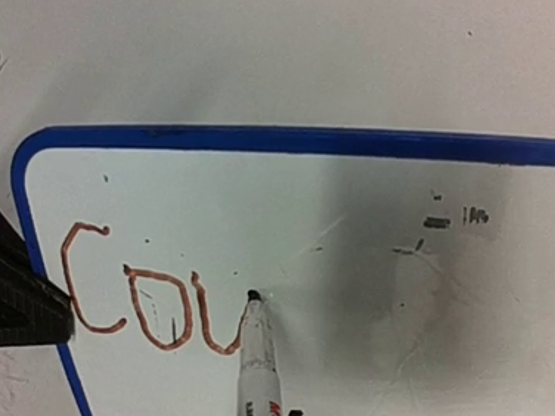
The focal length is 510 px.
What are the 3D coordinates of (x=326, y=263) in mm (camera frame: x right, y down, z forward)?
(13, 14, 132)

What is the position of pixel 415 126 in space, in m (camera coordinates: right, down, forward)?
(0.104, -0.061, 0.371)

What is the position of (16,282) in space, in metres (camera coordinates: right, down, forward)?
(-0.092, 0.027, 0.164)

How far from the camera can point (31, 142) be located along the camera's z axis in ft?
0.473

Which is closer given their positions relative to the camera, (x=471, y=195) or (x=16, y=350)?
(x=471, y=195)

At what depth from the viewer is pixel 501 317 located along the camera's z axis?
5.01 inches

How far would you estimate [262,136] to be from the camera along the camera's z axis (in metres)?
0.124

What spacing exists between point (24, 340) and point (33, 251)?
0.037 metres

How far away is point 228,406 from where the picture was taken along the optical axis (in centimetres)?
16.6

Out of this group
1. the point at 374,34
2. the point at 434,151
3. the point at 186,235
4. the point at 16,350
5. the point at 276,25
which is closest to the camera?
the point at 434,151

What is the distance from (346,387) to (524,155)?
0.087 meters

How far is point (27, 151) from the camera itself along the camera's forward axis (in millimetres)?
145

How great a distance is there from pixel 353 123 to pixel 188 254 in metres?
0.264

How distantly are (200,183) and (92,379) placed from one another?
4.01 inches

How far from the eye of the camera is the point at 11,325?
16.8cm

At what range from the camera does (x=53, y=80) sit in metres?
0.481

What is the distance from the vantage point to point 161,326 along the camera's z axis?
0.519ft

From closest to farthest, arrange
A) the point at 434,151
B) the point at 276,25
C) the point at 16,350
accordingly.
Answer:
1. the point at 434,151
2. the point at 16,350
3. the point at 276,25

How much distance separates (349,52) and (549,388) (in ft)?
1.142

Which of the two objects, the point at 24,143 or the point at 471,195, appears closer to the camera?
the point at 471,195

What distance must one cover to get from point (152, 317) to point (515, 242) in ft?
0.361

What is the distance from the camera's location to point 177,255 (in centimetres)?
14.4

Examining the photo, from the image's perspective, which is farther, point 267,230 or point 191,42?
point 191,42
